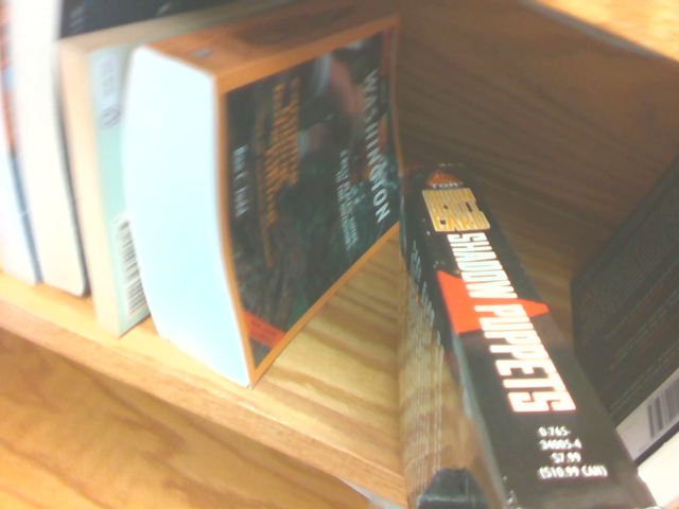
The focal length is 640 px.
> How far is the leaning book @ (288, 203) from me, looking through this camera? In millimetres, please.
315 millimetres
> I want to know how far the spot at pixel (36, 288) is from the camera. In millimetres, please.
315 millimetres
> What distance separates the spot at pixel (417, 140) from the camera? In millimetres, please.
527 millimetres
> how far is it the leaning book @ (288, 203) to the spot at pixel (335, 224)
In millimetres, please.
56 millimetres
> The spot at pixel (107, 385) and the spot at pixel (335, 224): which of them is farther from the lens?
the spot at pixel (107, 385)
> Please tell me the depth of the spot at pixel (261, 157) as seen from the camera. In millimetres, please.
287 millimetres
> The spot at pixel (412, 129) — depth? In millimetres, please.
524 millimetres
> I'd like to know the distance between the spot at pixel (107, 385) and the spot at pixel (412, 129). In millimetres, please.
341 millimetres
